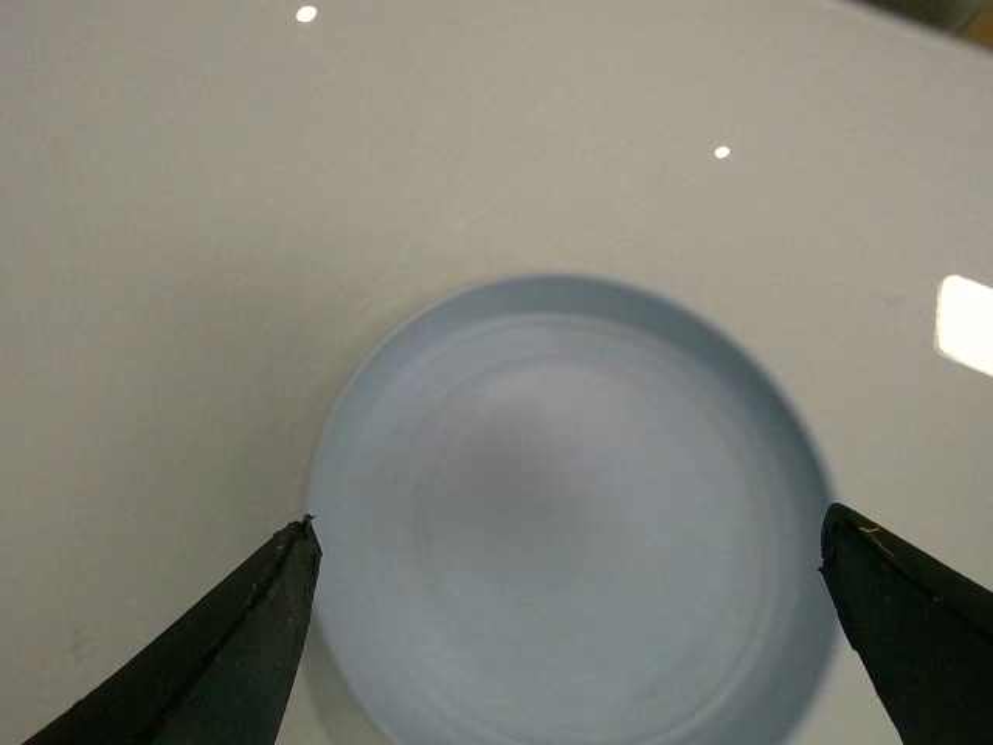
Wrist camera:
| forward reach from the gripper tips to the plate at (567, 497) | 11.3 centimetres. |
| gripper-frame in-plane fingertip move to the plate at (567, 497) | Right by 1.9 centimetres / down by 9.4 centimetres. |
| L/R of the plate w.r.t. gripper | Right. |
